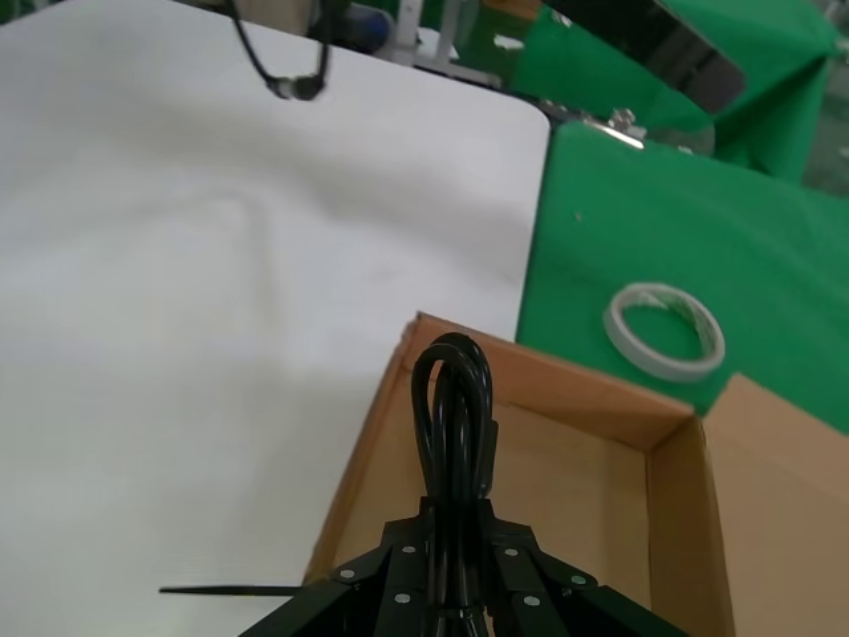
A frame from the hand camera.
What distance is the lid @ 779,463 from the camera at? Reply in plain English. Measured from the camera, the lid @ 779,463 is 313mm away.
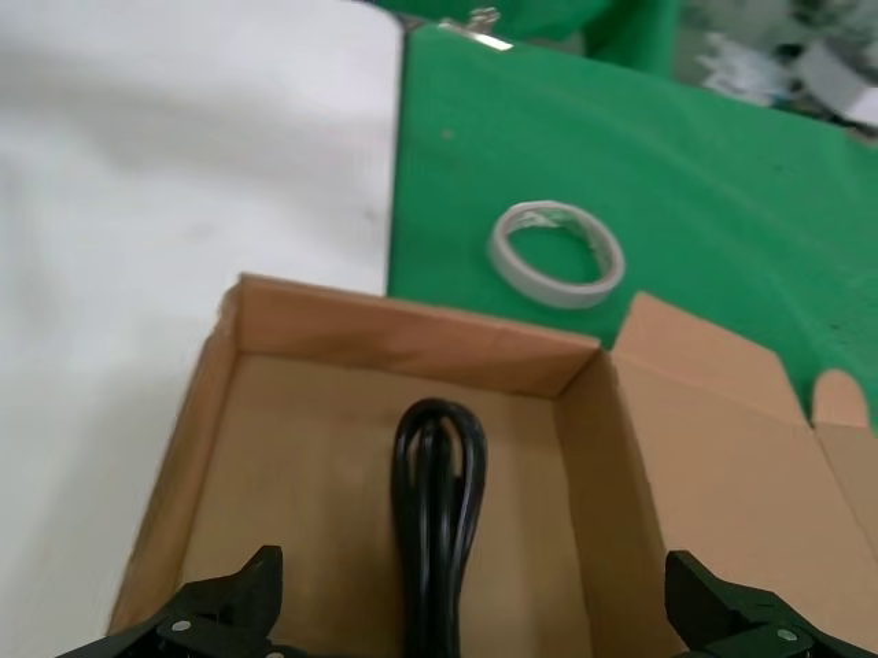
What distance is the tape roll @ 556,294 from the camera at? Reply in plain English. Measured from the camera, the tape roll @ 556,294 is 343mm away.
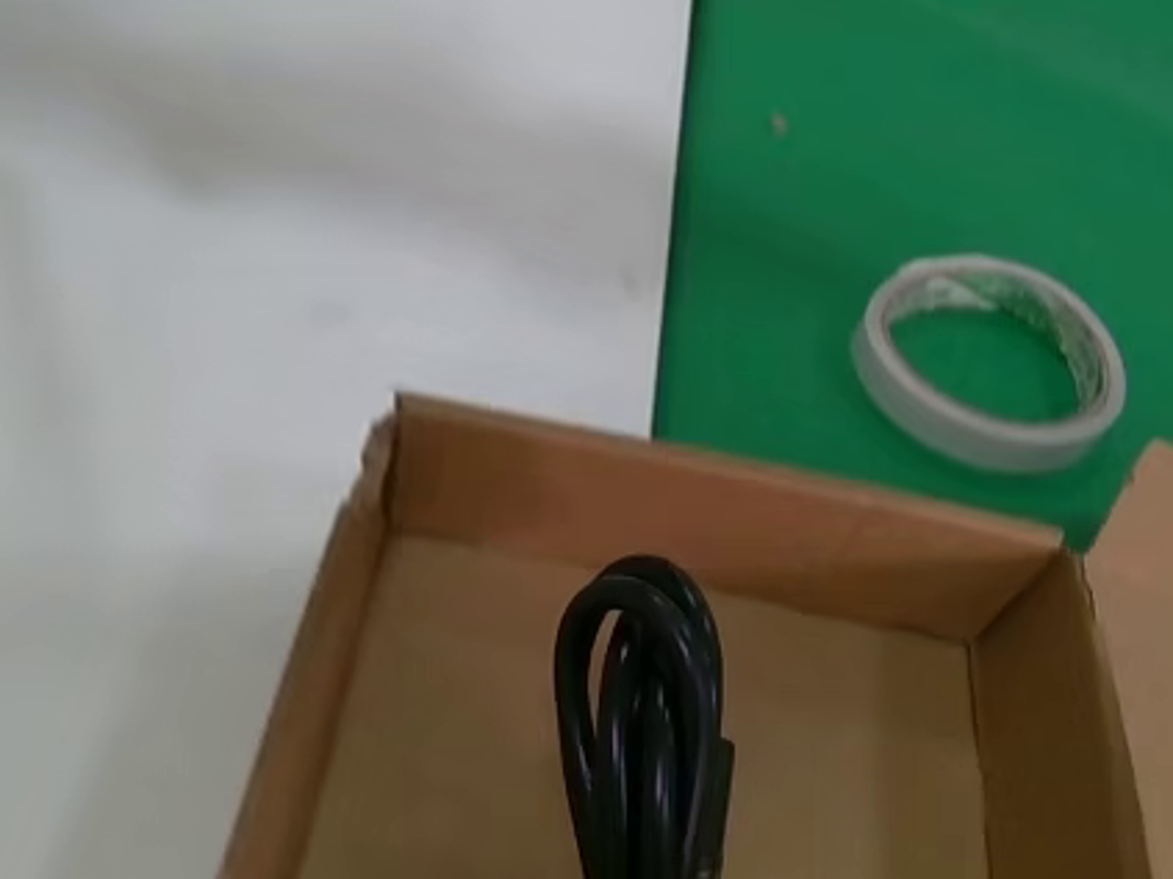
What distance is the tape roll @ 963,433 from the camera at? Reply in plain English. Measured from the camera, the tape roll @ 963,433 is 354mm away.
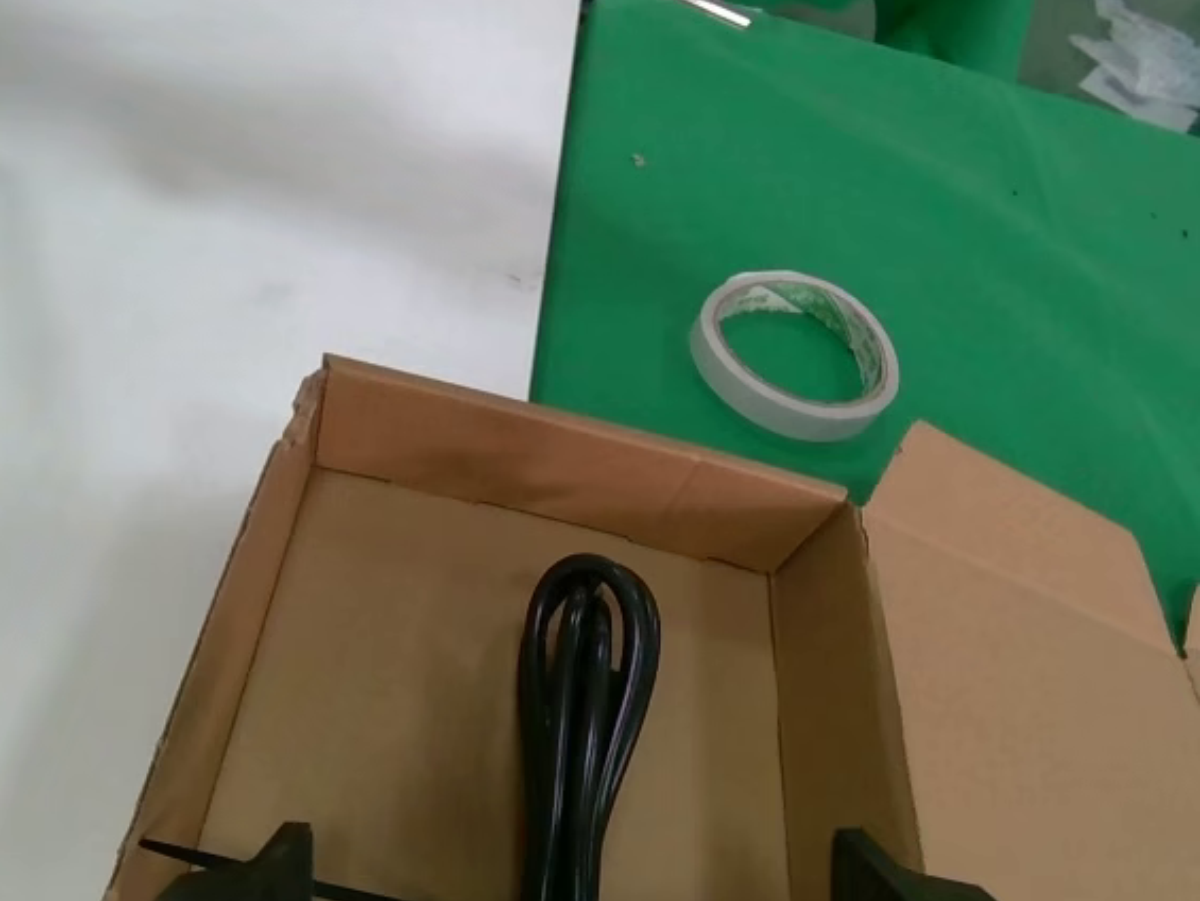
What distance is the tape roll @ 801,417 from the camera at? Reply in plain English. Measured from the camera, the tape roll @ 801,417 is 346mm away.
